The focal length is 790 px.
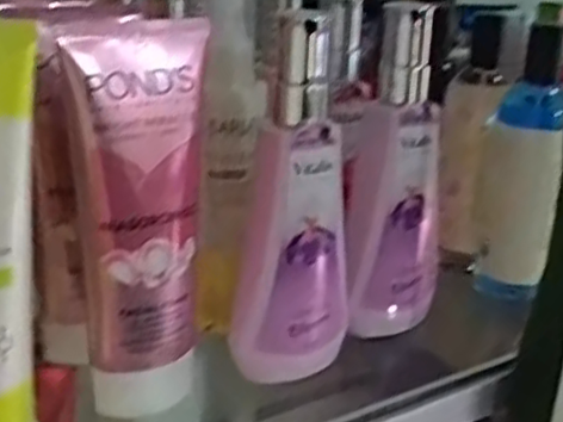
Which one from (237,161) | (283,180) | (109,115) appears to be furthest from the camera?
(237,161)

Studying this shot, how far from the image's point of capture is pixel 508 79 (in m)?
0.43

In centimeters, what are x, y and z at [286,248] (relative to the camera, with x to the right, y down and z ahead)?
(0.2, 1.6, 32.8)

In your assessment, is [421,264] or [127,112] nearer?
[127,112]

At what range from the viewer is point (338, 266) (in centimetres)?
34.8

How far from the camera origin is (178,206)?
0.32 m

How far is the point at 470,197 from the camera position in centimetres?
44.2

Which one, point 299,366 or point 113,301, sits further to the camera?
point 299,366

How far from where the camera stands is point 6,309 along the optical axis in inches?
10.14

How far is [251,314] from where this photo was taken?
0.34 meters

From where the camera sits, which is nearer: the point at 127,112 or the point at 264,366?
the point at 127,112

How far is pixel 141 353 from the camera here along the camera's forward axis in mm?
322

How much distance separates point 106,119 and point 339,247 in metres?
0.12

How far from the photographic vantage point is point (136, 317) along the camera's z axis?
1.028 ft

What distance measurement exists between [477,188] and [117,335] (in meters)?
0.22

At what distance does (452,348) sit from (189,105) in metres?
0.37

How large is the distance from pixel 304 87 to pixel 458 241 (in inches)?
7.67

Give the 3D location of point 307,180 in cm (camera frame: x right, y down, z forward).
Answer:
(1.0, -1.2, 32.2)

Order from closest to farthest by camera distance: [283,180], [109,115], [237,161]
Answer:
1. [109,115]
2. [283,180]
3. [237,161]

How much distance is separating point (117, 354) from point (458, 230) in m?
0.23

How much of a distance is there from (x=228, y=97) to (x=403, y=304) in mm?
134

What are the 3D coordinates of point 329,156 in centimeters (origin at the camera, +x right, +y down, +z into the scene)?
(2.0, -2.2, 32.2)

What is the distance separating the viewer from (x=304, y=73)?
317mm
